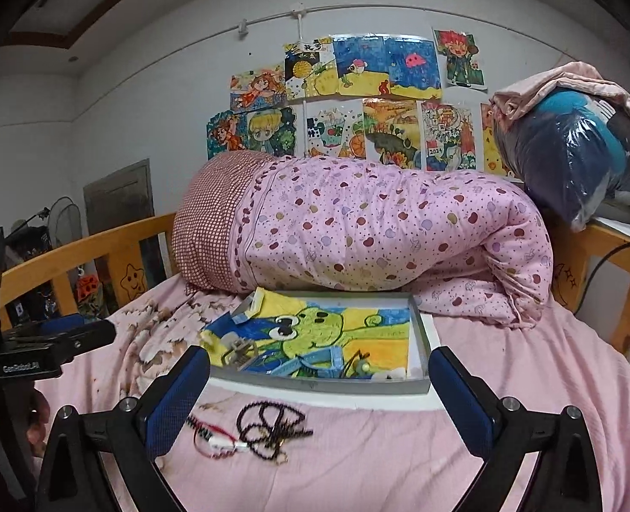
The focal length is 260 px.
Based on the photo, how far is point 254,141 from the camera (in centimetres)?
120.5

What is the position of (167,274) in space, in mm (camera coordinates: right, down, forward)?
(-1007, 114, 1585)

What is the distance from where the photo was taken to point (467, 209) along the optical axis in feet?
1.31

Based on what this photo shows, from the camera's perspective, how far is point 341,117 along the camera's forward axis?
1103mm

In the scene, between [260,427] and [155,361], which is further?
[155,361]

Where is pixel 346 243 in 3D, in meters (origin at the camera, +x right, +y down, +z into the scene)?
(0.059, -0.024, 0.495)

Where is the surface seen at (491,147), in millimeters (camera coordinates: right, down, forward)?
(857, -548, 991)

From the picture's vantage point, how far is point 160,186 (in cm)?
137.5

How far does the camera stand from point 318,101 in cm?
109.7

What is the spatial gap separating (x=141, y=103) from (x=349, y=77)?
4.430ft

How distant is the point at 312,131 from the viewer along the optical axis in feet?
3.76

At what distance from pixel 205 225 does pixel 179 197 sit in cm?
96.2

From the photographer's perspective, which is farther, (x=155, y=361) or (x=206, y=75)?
(x=206, y=75)

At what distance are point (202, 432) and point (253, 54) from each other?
1545mm

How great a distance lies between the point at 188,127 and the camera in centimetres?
124.4

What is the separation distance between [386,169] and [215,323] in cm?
51.1

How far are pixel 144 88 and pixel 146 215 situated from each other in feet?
2.98

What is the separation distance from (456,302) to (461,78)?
3.799 ft

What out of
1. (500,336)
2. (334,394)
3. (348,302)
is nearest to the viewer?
(334,394)

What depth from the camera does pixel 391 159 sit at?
3.666 ft

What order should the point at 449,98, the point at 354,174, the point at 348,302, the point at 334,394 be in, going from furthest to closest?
the point at 449,98
the point at 354,174
the point at 348,302
the point at 334,394

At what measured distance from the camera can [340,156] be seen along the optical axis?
115.6 cm

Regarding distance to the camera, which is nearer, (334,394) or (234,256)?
(334,394)
